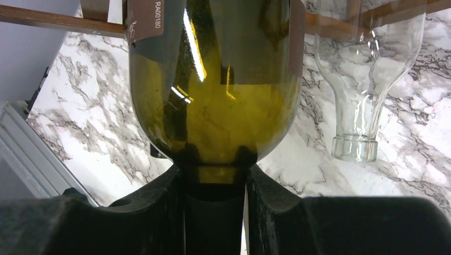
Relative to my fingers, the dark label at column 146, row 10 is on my left.
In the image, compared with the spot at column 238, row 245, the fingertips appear higher.
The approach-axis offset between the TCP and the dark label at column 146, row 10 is 12 mm.
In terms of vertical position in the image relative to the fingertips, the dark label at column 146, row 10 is further up.
